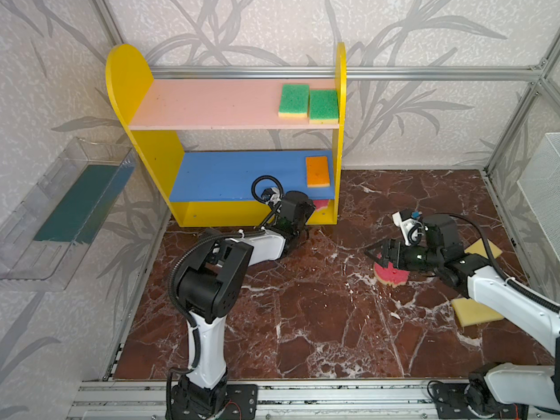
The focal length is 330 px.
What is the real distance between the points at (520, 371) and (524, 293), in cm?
15.9
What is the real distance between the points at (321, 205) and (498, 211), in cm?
62.4
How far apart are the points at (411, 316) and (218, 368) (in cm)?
50.9
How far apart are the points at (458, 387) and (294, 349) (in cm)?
39.7
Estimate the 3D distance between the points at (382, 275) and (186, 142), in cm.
82.0
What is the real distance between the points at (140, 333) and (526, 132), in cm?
130.9
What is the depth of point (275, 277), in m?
0.96
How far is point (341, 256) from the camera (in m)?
1.00
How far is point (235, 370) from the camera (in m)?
0.80
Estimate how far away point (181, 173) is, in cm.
103.4
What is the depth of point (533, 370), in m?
0.55
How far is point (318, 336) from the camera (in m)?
0.85
